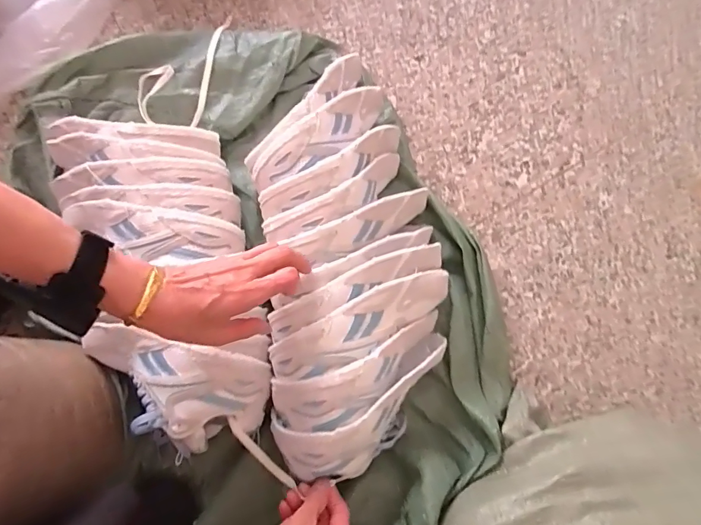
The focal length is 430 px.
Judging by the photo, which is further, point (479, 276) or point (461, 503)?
point (479, 276)

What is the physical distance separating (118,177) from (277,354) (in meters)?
0.275

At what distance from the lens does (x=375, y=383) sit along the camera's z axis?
1.504 ft

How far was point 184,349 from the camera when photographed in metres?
0.439

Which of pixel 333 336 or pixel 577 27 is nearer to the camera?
pixel 333 336

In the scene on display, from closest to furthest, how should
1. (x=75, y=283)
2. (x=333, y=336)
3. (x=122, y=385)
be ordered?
1. (x=75, y=283)
2. (x=333, y=336)
3. (x=122, y=385)

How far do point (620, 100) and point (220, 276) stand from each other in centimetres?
65.9

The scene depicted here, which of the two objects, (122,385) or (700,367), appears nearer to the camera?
(122,385)

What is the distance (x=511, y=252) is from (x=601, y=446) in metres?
0.265

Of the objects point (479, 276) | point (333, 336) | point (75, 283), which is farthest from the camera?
point (479, 276)

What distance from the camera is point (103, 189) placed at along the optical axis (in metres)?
0.496

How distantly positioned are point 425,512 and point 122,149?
0.522m

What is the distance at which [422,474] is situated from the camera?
479 mm

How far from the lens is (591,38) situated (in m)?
0.694

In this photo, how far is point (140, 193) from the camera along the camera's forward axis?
48.4cm

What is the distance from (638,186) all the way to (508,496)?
0.484 m

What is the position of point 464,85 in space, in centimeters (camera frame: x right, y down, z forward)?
(17.9, -27.6, 67.2)

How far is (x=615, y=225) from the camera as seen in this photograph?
620 millimetres

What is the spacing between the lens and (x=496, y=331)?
56.0 cm

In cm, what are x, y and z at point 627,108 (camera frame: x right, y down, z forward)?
(42.5, -23.6, 66.1)

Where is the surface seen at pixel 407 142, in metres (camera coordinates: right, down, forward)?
(0.087, -0.181, 0.650)

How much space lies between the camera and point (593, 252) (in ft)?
2.007

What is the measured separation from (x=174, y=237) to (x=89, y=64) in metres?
0.357
